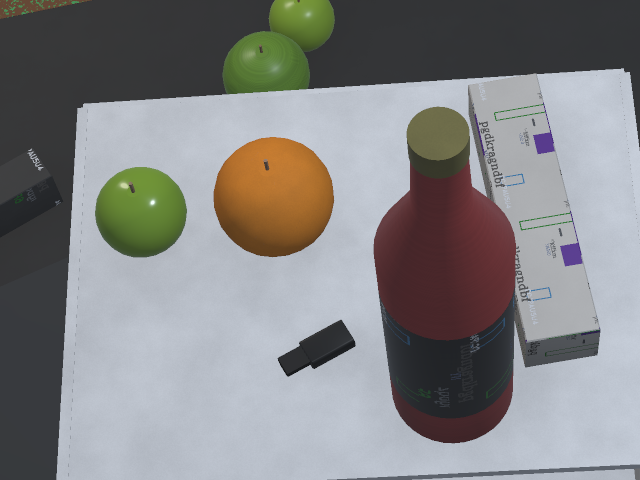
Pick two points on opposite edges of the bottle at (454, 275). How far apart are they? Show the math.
Physical size ≈ 7.3 cm
Opposite edges: (376, 275), (514, 275)
Size in the image = 514 - 376 = 138 px
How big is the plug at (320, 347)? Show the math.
Physical size ≈ 4.8 cm
Opposite edges: (282, 368), (349, 332)
Size in the image = sqrt((349 - 282)^2 + (368 - 332)^2) = 76 px
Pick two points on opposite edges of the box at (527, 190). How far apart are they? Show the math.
Physical size ≈ 19.5 cm
Opposite edges: (502, 79), (565, 360)
Size in the image = sqrt((565 - 502)^2 + (360 - 79)^2) = 288 px
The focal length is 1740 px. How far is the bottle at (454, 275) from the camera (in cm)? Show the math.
Depth = focal length * physical size / size in the image = 1740 * 7.3 / 138 = 92.0 cm
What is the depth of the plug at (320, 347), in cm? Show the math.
Depth = focal length * physical size / size in the image = 1740 * 4.8 / 76 = 109.9 cm
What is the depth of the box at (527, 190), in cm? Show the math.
Depth = focal length * physical size / size in the image = 1740 * 19.5 / 288 = 117.8 cm
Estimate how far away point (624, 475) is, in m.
1.24
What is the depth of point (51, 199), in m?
1.60
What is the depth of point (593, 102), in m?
1.18
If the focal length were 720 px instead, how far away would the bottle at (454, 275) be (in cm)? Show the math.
Depth = focal length * physical size / size in the image = 720 * 7.3 / 138 = 38.1 cm
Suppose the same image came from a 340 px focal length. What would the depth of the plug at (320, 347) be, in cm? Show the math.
Depth = focal length * physical size / size in the image = 340 * 4.8 / 76 = 21.5 cm
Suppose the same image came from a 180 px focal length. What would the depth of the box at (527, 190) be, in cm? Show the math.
Depth = focal length * physical size / size in the image = 180 * 19.5 / 288 = 12.2 cm
